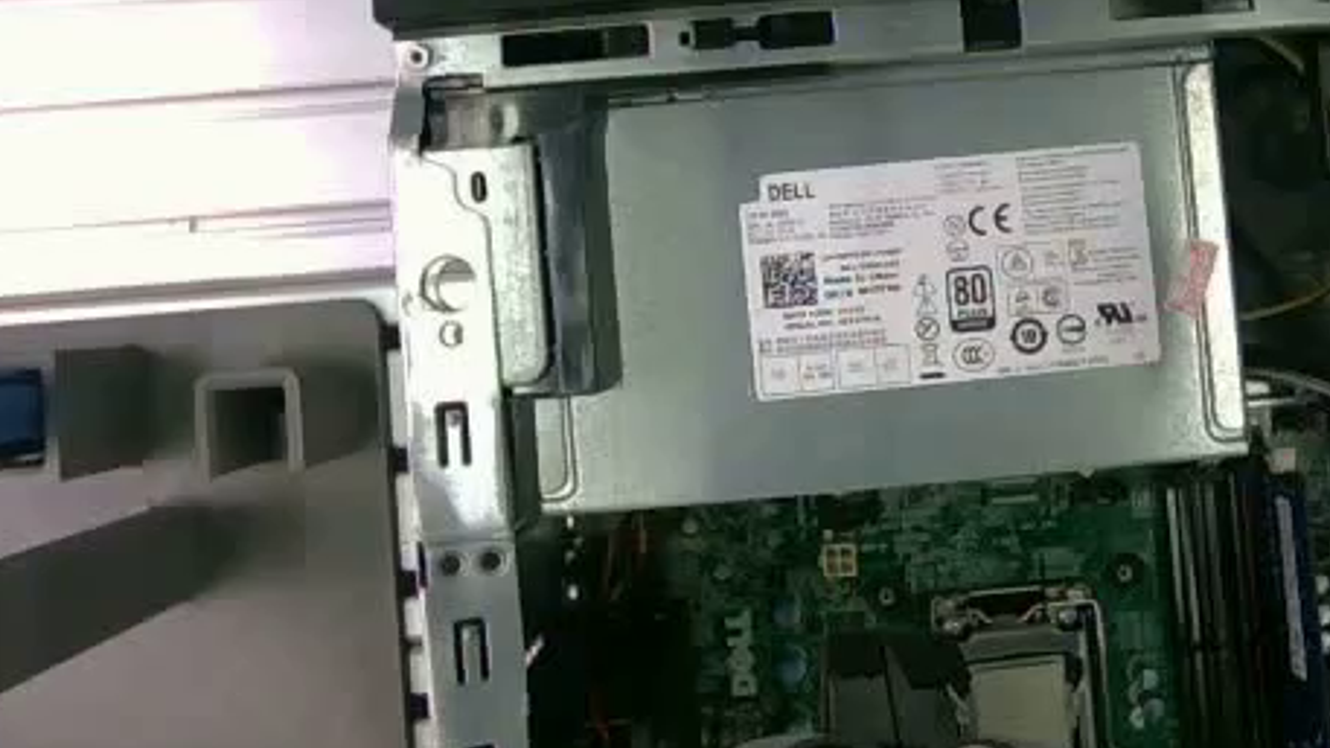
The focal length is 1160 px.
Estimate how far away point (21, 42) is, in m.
0.376
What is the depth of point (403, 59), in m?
0.211
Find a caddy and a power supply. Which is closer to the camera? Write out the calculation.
Caddy: at (106, 592), depth ≈ 31.5 cm
Power supply: at (877, 286), depth ≈ 21.9 cm
Compare the depths: 21.9 < 31.5
Closer: power supply
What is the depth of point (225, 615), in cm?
36.3
